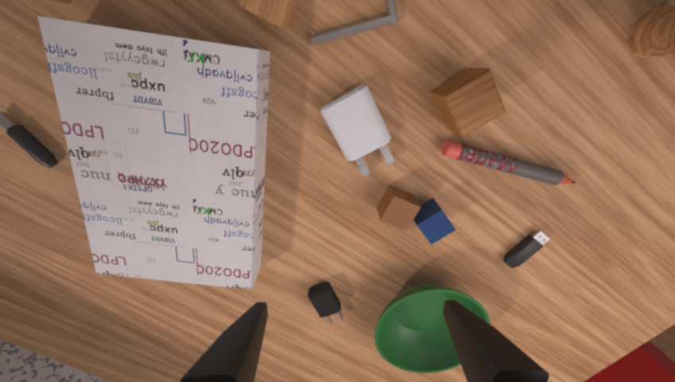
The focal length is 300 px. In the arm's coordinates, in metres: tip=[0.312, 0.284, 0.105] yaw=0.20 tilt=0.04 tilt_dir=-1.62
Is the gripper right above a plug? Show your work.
Plug: at (325, 300)
Going straight down, the gripper lands at: (346, 194)
Error right in the image: about -0.022 m
Error up in the image: about -0.107 m
Image right, in the arm's axes = (cos(yaw), sin(yaw)) = (cos(0.20), sin(0.20)) = (0.980, 0.199)
Image up, in the arm's axes = (-sin(yaw), cos(yaw)) = (-0.199, 0.980)
Move = error right * image right + error up * image up = -0.022 * (0.980, 0.199) + (-0.107) * (-0.199, 0.980) = (0.000, -0.109) m
Target = tip + move = (0.312, 0.284) + (0.000, -0.109) = (0.312, 0.175) m
Distance to move = sqrt(0.000^2 + (-0.109)^2) = 0.109 m
Lined up (within 0.02 m)? 0.109 >= 0.02, so no
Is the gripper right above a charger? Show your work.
Charger: at (357, 126)
Going straight down, the gripper lands at: (346, 194)
Error right in the image: about 0.007 m
Error up in the image: about 0.064 m
Image right, in the arm's axes = (cos(yaw), sin(yaw)) = (cos(0.20), sin(0.20)) = (0.980, 0.199)
Image up, in the arm's axes = (-sin(yaw), cos(yaw)) = (-0.199, 0.980)
Move = error right * image right + error up * image up = 0.007 * (0.980, 0.199) + 0.064 * (-0.199, 0.980) = (-0.006, 0.064) m
Target = tip + move = (0.312, 0.284) + (-0.006, 0.064) = (0.306, 0.348) m
Distance to move = sqrt((-0.006)^2 + 0.064^2) = 0.064 m
Lined up (within 0.02 m)? 0.064 >= 0.02, so no
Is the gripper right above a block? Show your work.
Block: at (468, 100)
Going straight down, the gripper lands at: (346, 194)
Error right in the image: about 0.080 m
Error up in the image: about 0.085 m
Image right, in the arm's axes = (cos(yaw), sin(yaw)) = (cos(0.20), sin(0.20)) = (0.980, 0.199)
Image up, in the arm's axes = (-sin(yaw), cos(yaw)) = (-0.199, 0.980)
Move = error right * image right + error up * image up = 0.080 * (0.980, 0.199) + 0.085 * (-0.199, 0.980) = (0.061, 0.099) m
Target = tip + move = (0.312, 0.284) + (0.061, 0.099) = (0.373, 0.383) m
Distance to move = sqrt(0.061^2 + 0.099^2) = 0.116 m
Lined up (within 0.02 m)? 0.116 >= 0.02, so no
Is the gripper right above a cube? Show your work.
Cube: at (397, 208)
Going straight down, the gripper lands at: (346, 194)
Error right in the image: about 0.041 m
Error up in the image: about -0.001 m
Image right, in the arm's axes = (cos(yaw), sin(yaw)) = (cos(0.20), sin(0.20)) = (0.980, 0.199)
Image up, in the arm's axes = (-sin(yaw), cos(yaw)) = (-0.199, 0.980)
Move = error right * image right + error up * image up = 0.041 * (0.980, 0.199) + (-0.001) * (-0.199, 0.980) = (0.040, 0.007) m
Target = tip + move = (0.312, 0.284) + (0.040, 0.007) = (0.352, 0.291) m
Distance to move = sqrt(0.040^2 + 0.007^2) = 0.041 m
Lined up (within 0.02 m)? 0.041 >= 0.02, so no
